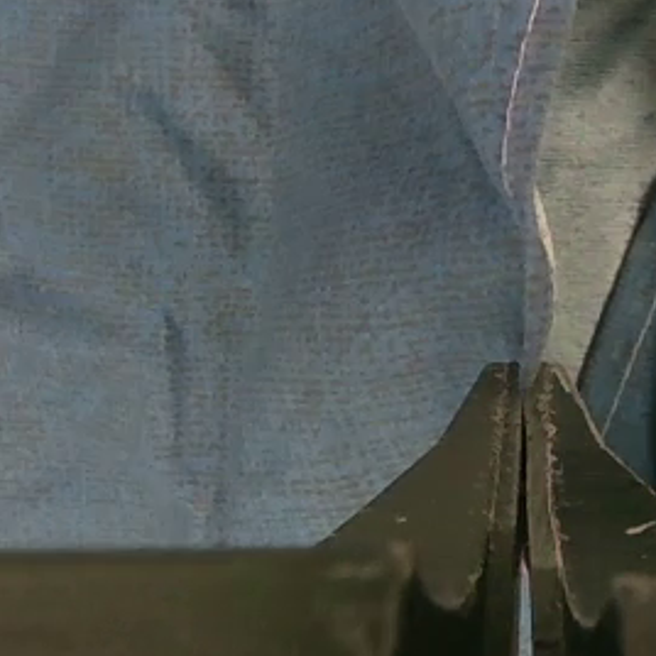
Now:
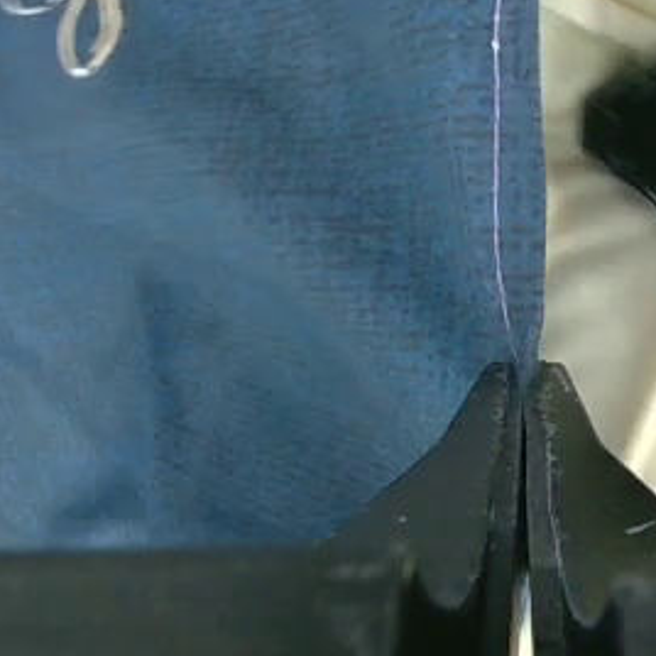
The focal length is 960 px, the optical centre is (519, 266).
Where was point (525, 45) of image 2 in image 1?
moved
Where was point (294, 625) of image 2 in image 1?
on the gripper
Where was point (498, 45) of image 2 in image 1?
moved
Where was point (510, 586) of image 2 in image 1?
on the gripper
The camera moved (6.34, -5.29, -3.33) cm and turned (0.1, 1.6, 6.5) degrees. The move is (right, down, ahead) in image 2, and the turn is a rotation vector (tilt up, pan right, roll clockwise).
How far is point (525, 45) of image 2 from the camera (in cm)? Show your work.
Same point in image 1: it moved, so can't triangulate
Estimated depth ≈ 15.3 cm
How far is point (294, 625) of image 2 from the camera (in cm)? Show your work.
Same point in image 1: it moves with the camera, so can't triangulate
Estimated depth ≈ 3.2 cm
